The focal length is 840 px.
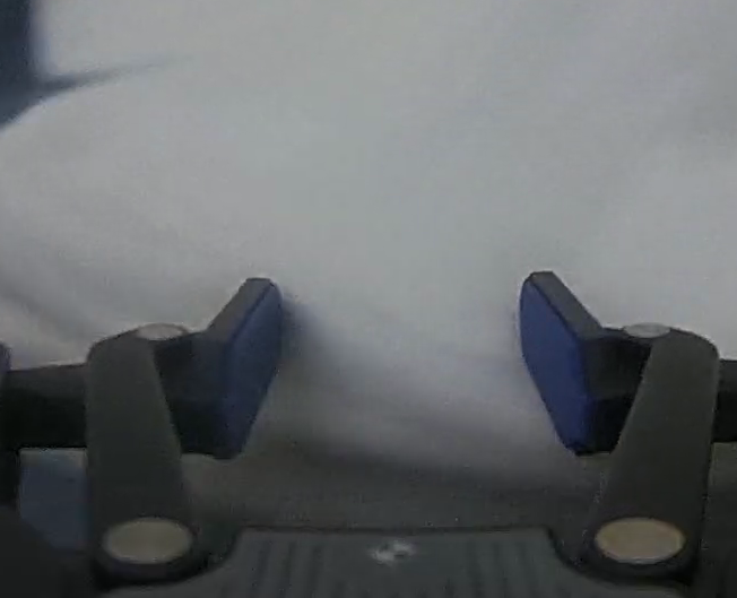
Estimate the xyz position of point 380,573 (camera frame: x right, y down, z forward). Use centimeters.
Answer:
(0.1, 2.1, 6.1)

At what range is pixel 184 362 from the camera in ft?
0.336

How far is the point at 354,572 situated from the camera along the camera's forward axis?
0.202 feet

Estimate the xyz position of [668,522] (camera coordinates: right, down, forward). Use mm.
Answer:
(24, 19, 64)

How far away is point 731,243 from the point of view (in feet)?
0.424

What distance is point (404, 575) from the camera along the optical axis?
61mm

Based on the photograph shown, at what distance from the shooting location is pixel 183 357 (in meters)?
0.103

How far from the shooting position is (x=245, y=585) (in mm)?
60

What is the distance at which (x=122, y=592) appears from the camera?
5.8 cm

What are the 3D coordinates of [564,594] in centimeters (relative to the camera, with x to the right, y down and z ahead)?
(1.4, 2.2, 5.8)

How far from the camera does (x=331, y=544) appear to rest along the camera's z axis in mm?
64

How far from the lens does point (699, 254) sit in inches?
5.13
